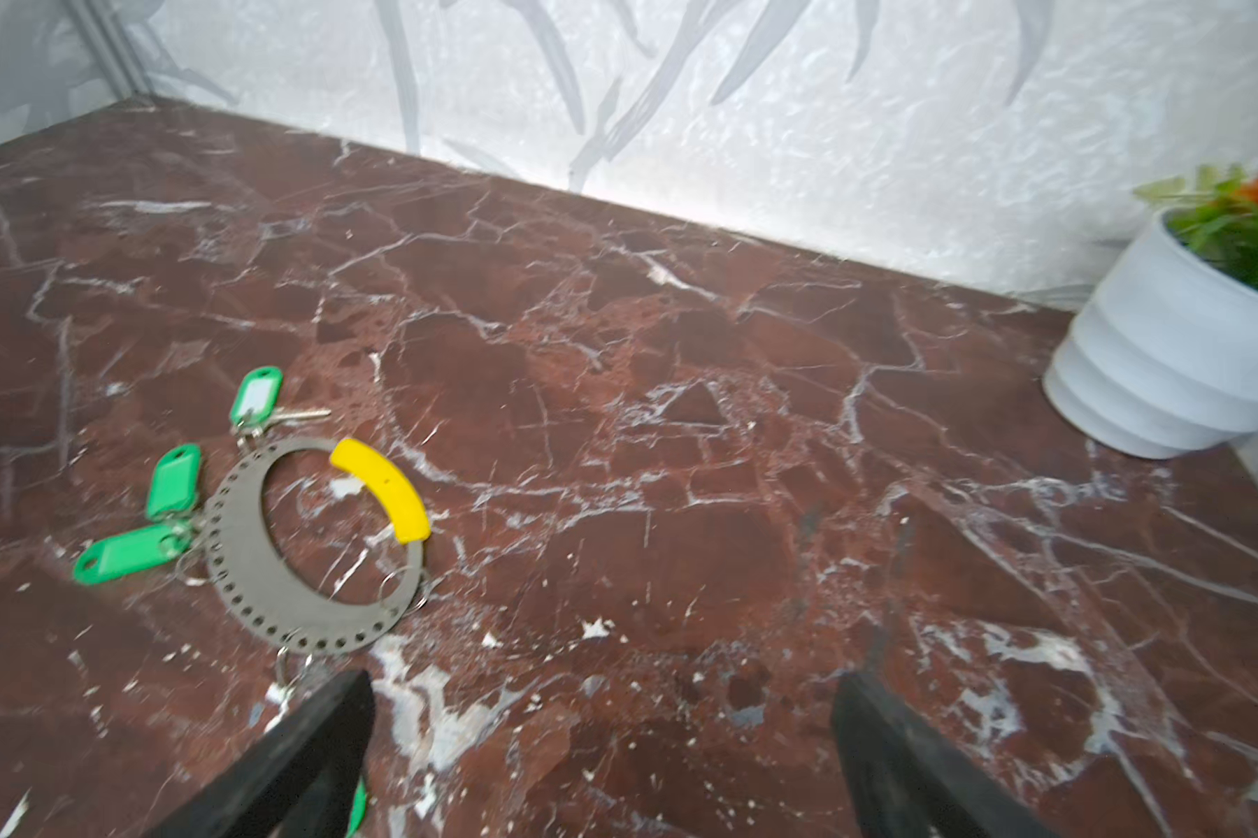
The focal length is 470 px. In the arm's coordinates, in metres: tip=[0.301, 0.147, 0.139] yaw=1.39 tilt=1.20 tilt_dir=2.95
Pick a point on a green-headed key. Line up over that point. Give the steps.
Green-headed key: pixel (257, 397)
Spot straight below the gripper: (579, 788)
Offset right in the picture ≈ -0.206 m
Offset up in the picture ≈ 0.189 m
Picture right, in the arm's axes = (cos(yaw), sin(yaw)) = (cos(1.39), sin(1.39)) = (0.180, 0.984)
Picture up, in the arm's axes = (-sin(yaw), cos(yaw)) = (-0.984, 0.180)
Move = offset right · picture right + offset up · picture up = -0.206 · (0.180, 0.984) + 0.189 · (-0.984, 0.180) = (-0.223, -0.169) m
New position = tip + move = (0.301, 0.147) + (-0.223, -0.169) = (0.078, -0.022) m
Length of the move = √((-0.223)² + (-0.169)²) = 0.280 m
Lined up to begin with (within 0.02 m)? 0.280 ≥ 0.02, so no
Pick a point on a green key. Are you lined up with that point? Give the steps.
Green key: pixel (173, 493)
Spot straight below the gripper: (579, 788)
Offset right in the picture ≈ -0.219 m
Offset up in the picture ≈ 0.121 m
Picture right, in the arm's axes = (cos(yaw), sin(yaw)) = (cos(1.39), sin(1.39)) = (0.180, 0.984)
Picture up, in the arm's axes = (-sin(yaw), cos(yaw)) = (-0.984, 0.180)
Move = offset right · picture right + offset up · picture up = -0.219 · (0.180, 0.984) + 0.121 · (-0.984, 0.180) = (-0.158, -0.194) m
New position = tip + move = (0.301, 0.147) + (-0.158, -0.194) = (0.143, -0.047) m
Length of the move = √((-0.158)² + (-0.194)²) = 0.250 m
Lined up (within 0.02 m)? 0.250 ≥ 0.02, so no
